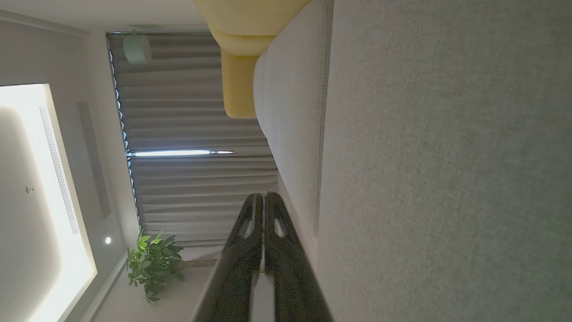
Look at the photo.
Between point [4, 209] and point [187, 284], what's closest to the camera?
Point [4, 209].

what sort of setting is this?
Indoor room with upholstered seating

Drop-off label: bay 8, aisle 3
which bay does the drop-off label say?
The label says bay 8.

Would you say point [6, 41] is behind the grey cushion at [467, 180], depth-wise, from the camera's view? True or false?
True.

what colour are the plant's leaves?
The plant's leaves are green.

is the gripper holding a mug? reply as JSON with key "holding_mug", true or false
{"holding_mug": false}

